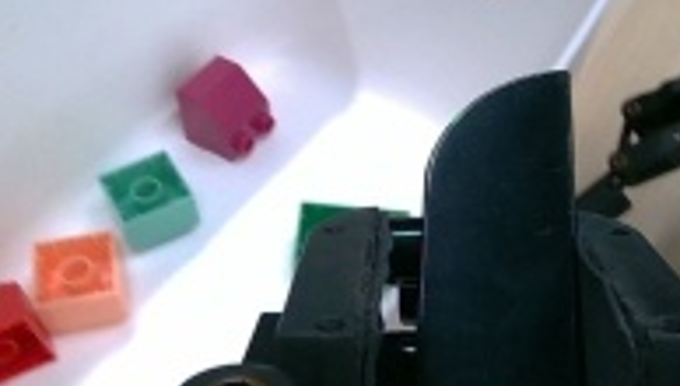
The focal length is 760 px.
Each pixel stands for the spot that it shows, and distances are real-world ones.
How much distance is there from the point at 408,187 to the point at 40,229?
165 mm

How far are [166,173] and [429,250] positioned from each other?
264 mm

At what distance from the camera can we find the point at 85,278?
0.998ft

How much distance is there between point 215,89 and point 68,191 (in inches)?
3.11

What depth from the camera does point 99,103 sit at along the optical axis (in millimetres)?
334

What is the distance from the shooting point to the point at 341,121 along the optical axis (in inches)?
15.44

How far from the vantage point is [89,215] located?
13.57 inches

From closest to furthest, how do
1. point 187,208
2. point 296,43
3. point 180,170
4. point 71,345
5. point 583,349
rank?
point 583,349, point 71,345, point 187,208, point 180,170, point 296,43

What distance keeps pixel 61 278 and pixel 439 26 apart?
7.67 inches

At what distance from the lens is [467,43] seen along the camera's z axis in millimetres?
347

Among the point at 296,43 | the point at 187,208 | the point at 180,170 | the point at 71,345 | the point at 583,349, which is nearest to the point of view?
the point at 583,349

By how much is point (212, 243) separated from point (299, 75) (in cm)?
10.6

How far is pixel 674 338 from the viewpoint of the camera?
0.068 metres

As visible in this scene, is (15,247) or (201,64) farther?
(201,64)

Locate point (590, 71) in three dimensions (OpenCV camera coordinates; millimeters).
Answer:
(146, -70, 435)

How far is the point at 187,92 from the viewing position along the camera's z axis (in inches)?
14.05

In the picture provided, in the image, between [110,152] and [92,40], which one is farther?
[110,152]

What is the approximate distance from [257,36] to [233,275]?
126 millimetres

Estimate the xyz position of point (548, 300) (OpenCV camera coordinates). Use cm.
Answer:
(2.5, 1.3, 8.9)

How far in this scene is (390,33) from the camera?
0.370 meters

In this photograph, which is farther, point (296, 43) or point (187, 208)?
point (296, 43)

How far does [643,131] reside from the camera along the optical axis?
0.976 ft

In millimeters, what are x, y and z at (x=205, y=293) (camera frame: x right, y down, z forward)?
(-57, 43, 327)
